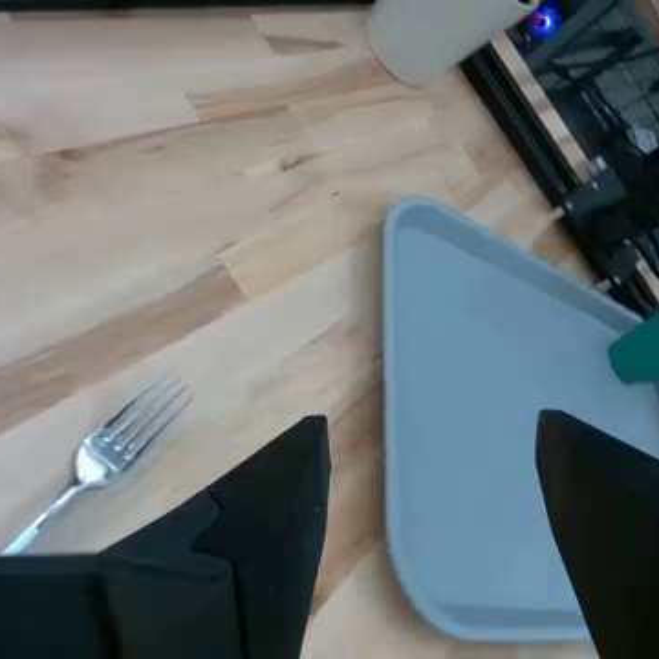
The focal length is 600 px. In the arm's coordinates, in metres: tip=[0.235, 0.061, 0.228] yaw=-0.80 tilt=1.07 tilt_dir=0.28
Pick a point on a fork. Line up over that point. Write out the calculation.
Fork: pixel (108, 451)
Going straight down, the gripper lands at: (62, 585)
Offset right in the image ≈ 0.006 m
Offset up in the image ≈ 0.065 m
Image right, in the arm's axes = (cos(yaw), sin(yaw)) = (cos(-0.80), sin(-0.80)) = (0.697, -0.717)
Image up, in the arm's axes = (-sin(yaw), cos(yaw)) = (0.717, 0.697)
Move = offset right × image right + offset up × image up = 0.006 × (0.697, -0.717) + 0.065 × (0.717, 0.697) = (0.051, 0.041) m
Goal = tip + move = (0.235, 0.061) + (0.051, 0.041) = (0.286, 0.102) m
Distance to move = √(0.051² + 0.041²) = 0.065 m
Lined up to begin with (within 0.02 m)? 0.065 ≥ 0.02, so no
